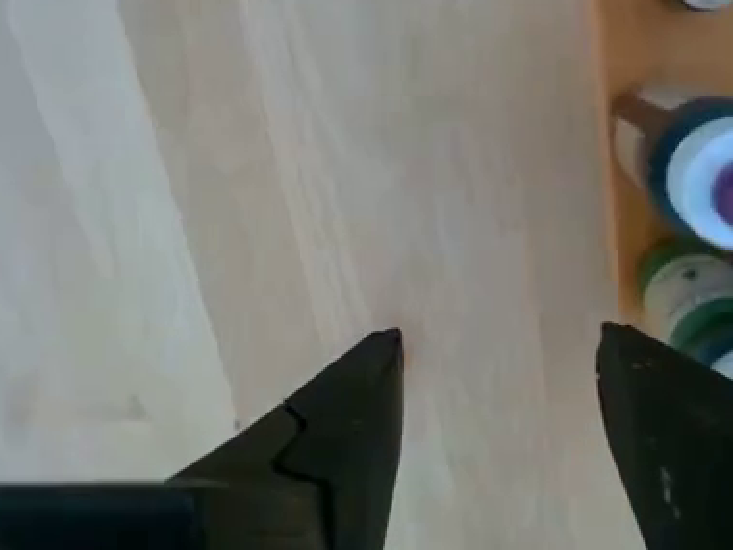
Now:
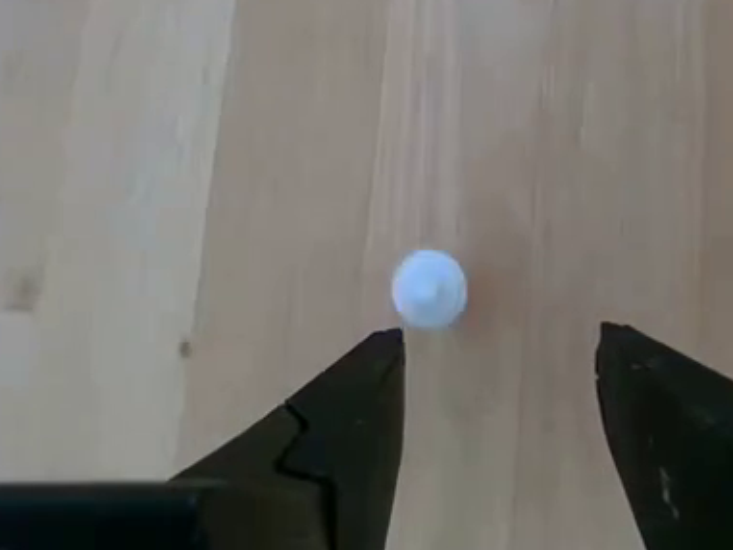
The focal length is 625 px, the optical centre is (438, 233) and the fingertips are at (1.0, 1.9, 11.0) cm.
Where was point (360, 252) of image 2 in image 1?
[319, 346]
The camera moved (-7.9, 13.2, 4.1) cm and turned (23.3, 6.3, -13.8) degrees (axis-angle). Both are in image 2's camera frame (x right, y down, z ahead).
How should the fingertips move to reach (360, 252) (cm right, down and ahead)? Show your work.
Same point in image 1: (319, 346)
Lens distortion: small
With the camera's turn undone = (319, 346) rotated by (-23.3, -6.3, 13.8) degrees = (155, 603)
Shift in y = 603 − 252 = 351 px
Pixels from centre = 603 − 233 = 370 px
Depth = (focal length × move down − pixels from centre × move ahead) / shift = (625 × 13.2 − 370 × 4.1) / 351 = (8250 − 1517) / 351 = 6733 / 351 = 19.2 cm
Right of the camera = (x − centre x) × depth / focal length = (360 − 438) × 19.2 / 625 = -2.4 cm
Down from the camera = (y − centre y) × depth / focal length = (252 − 233) × 19.2 / 625 = 0.6 cm
Offset = (right, down, depth) − fingertips = (-2.4, 0.6, 19.2) − (1.0, 1.9, 11.0) = (-3.4, -1.3, 8.2) cm
Between the fingers? no
